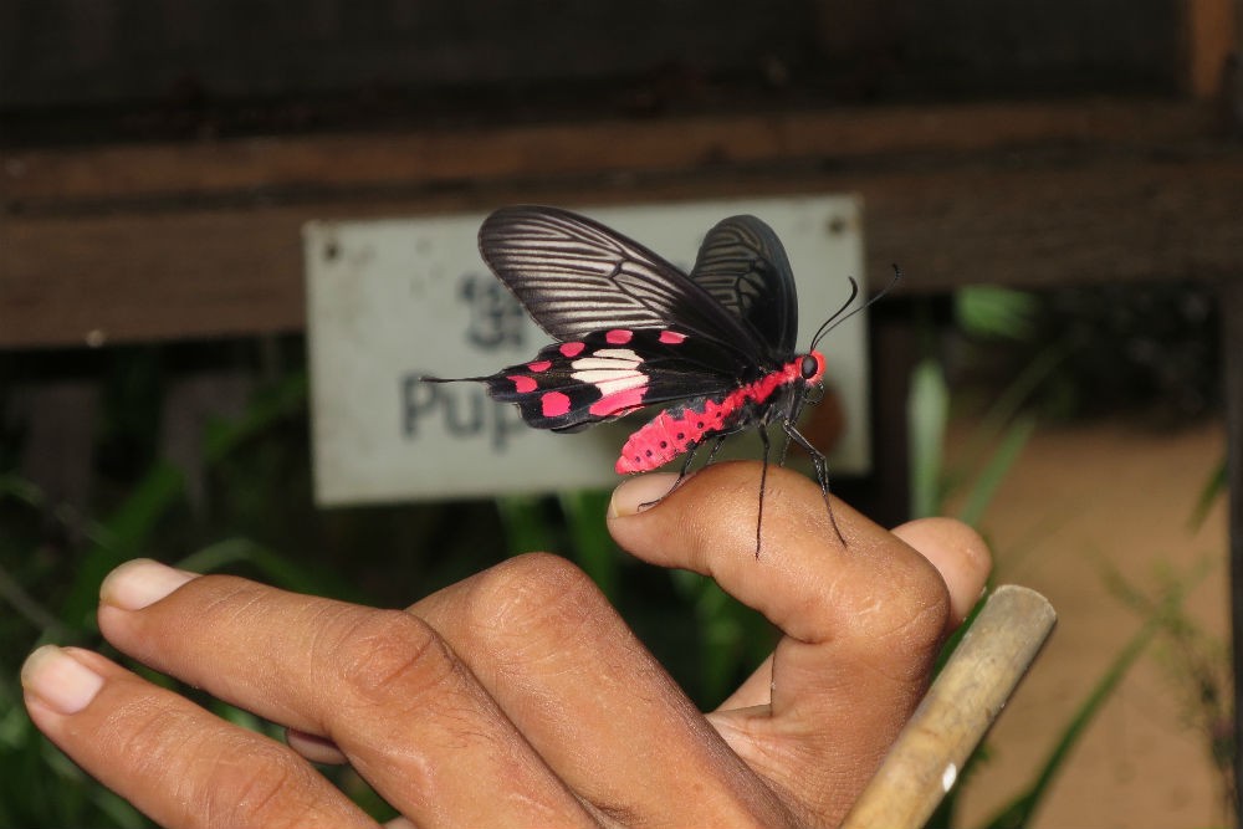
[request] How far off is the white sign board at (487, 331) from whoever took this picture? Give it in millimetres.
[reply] 579mm.
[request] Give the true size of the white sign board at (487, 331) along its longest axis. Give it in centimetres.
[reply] 14.8cm.
